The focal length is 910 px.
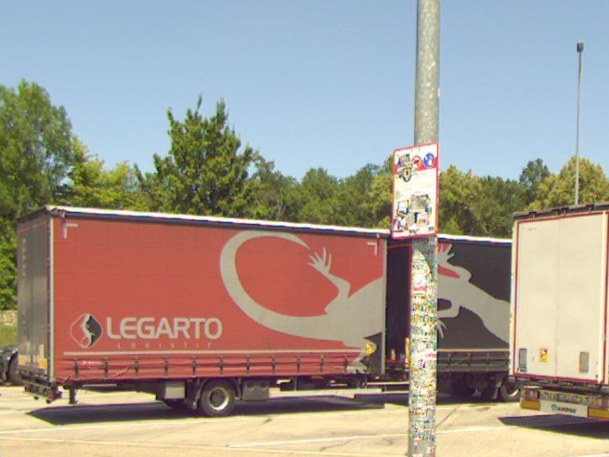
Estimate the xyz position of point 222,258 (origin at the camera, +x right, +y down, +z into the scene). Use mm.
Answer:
(-1729, 634, 19222)

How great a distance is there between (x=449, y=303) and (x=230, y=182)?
24708 mm

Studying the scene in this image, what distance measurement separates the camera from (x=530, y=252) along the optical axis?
17.5 metres

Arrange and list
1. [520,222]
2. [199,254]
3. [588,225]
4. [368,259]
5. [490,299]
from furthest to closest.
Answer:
[490,299] → [368,259] → [199,254] → [520,222] → [588,225]

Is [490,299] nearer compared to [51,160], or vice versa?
[490,299]

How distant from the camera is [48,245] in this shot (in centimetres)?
1734

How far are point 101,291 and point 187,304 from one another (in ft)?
6.01

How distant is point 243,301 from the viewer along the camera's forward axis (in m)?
19.4

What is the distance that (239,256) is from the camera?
19386mm

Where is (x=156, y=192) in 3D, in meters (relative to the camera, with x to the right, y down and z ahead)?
(-7.14, -1.59, 44.62)

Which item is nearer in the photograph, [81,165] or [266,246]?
[266,246]

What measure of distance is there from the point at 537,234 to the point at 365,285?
4816 mm

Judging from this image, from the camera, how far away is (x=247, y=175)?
46.8m

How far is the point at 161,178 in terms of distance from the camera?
153 feet

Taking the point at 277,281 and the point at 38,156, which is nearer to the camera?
the point at 277,281

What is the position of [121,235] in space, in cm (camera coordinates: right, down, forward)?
(-361, 15, 1809)

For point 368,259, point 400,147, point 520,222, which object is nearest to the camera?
point 400,147

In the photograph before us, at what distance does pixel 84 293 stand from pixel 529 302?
336 inches

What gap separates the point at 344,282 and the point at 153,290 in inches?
180

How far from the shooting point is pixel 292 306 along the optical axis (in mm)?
19964

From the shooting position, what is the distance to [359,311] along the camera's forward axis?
20853 millimetres

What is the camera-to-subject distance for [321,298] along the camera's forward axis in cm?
2035

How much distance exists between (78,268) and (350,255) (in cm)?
627
